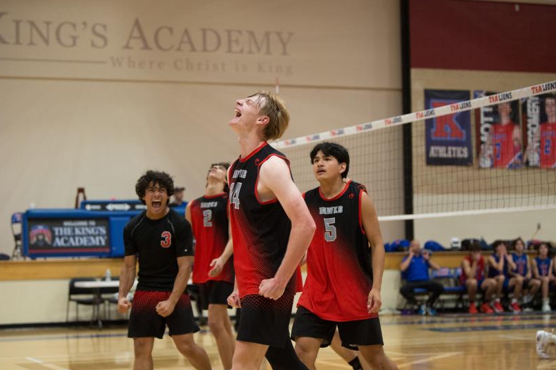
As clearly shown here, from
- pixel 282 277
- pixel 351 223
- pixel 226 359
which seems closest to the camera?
pixel 282 277

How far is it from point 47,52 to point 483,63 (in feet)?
36.6

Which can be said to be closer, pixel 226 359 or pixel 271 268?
pixel 271 268

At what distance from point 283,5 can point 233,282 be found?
1330 cm

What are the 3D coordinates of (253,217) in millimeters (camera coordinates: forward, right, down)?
(3761, -125, 165)

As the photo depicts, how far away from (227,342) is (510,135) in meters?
14.3

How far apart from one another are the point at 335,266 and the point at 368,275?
242mm

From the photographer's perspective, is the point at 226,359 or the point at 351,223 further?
the point at 226,359

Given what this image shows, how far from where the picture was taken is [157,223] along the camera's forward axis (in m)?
5.66

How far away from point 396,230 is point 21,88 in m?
9.70

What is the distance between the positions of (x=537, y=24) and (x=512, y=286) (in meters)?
7.92

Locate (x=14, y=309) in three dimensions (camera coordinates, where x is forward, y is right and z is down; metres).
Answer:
(14.02, -4.93, 2.33)

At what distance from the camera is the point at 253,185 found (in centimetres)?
374

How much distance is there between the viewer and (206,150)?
1829 centimetres

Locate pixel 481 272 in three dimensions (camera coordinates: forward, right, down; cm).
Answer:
(1654, 449, 193)

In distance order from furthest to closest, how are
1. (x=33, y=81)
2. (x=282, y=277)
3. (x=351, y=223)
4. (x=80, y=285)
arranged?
(x=33, y=81) > (x=80, y=285) > (x=351, y=223) > (x=282, y=277)

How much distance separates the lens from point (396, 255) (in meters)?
16.3

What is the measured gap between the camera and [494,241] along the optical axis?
18.8m

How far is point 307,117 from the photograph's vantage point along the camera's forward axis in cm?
1910

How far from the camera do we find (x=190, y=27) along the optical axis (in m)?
18.4

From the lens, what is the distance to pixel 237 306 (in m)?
3.84

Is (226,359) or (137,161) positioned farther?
(137,161)

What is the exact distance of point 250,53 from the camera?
61.5 feet
